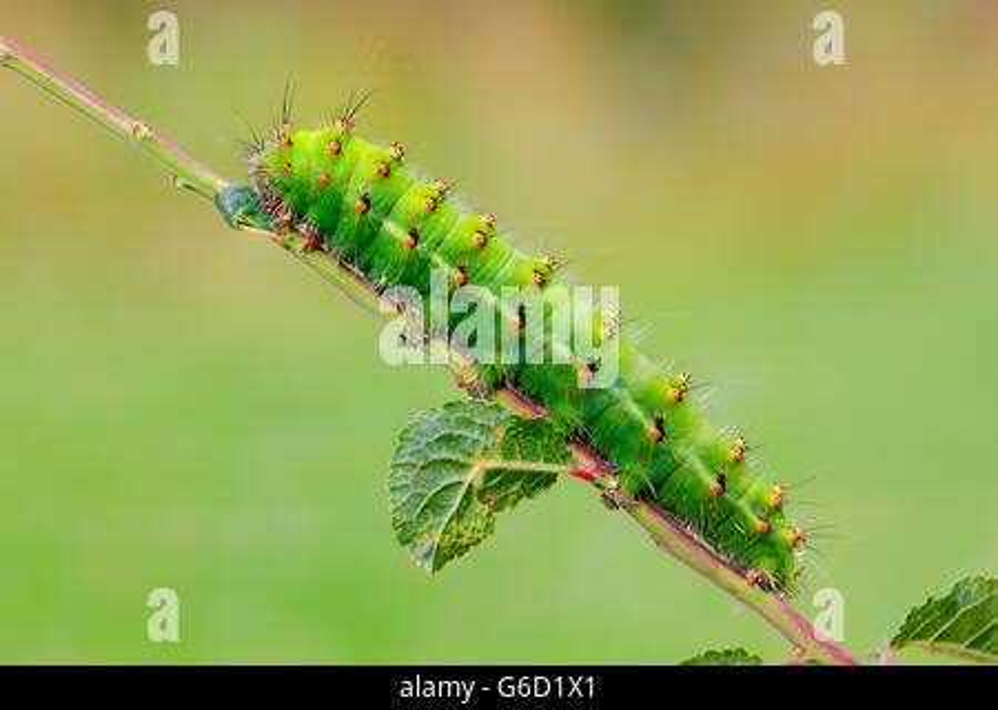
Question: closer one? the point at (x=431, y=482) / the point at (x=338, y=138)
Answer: the point at (x=431, y=482)

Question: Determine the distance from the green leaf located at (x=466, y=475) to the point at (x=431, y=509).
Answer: 4 mm

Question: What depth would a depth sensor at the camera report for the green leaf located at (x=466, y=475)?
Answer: 144 mm

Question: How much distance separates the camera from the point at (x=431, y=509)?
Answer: 144 mm

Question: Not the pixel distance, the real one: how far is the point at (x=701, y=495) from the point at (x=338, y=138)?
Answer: 59 mm

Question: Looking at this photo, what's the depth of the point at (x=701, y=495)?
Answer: 183 mm

